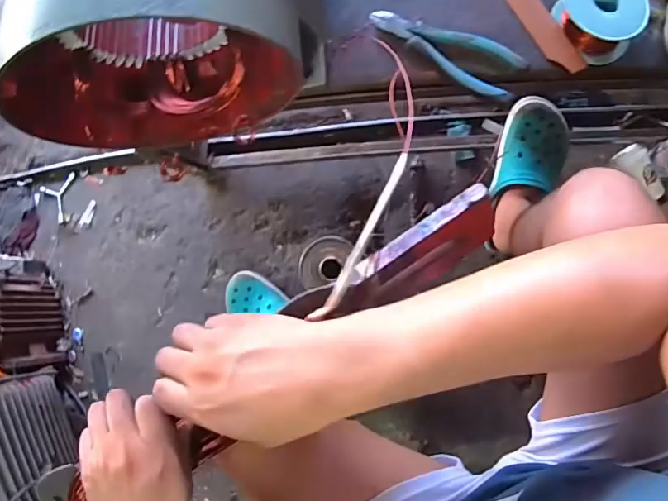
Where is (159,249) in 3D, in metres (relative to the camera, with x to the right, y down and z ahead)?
(-0.363, 0.006, 1.007)

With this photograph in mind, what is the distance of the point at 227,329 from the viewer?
33.2cm

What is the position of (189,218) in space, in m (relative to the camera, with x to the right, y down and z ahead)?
(-0.294, -0.058, 0.995)

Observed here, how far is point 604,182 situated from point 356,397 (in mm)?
261

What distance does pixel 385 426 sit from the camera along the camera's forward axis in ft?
2.939

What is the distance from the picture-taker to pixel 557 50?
1.636 feet

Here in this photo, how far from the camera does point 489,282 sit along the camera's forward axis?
0.279 metres

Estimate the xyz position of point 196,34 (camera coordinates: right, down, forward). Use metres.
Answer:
(-0.166, -0.233, 0.525)

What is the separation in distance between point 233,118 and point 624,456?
50.9 centimetres

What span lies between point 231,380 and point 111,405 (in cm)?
11.2

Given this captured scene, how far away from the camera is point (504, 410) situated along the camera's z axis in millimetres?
831

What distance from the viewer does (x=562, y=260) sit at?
270 millimetres

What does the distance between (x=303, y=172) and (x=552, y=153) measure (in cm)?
45.2

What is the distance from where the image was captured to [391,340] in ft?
0.922

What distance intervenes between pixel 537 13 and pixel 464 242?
318 millimetres

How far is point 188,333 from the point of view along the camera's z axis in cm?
34.7

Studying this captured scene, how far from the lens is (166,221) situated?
39.80 inches
